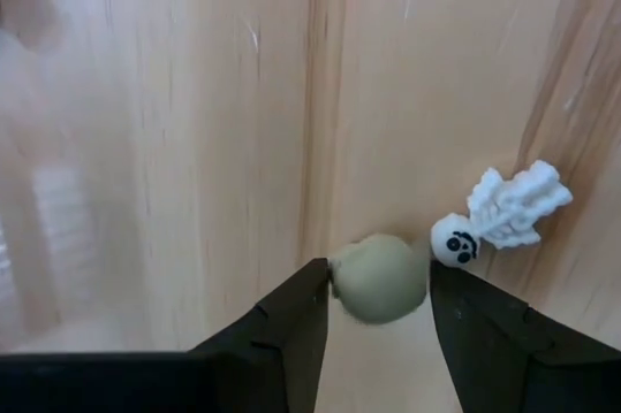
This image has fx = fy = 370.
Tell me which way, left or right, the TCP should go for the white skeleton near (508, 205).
The white skeleton near (508, 205)? right.
